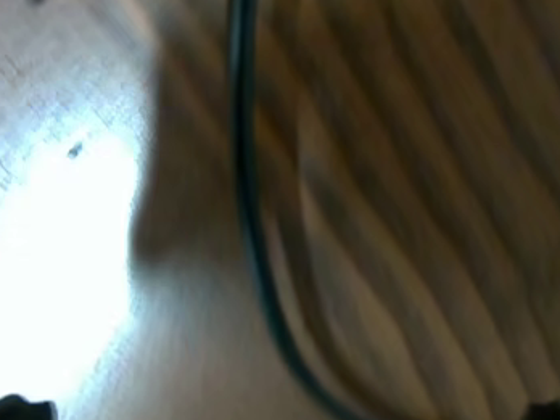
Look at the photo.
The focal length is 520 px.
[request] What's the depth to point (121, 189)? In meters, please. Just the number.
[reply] 0.110
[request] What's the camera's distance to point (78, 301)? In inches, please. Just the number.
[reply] 4.7
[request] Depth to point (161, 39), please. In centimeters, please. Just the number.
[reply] 10.0
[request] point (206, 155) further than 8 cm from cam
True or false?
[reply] true
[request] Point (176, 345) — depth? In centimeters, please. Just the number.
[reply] 12.5
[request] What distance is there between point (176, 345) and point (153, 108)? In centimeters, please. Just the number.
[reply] 5.6
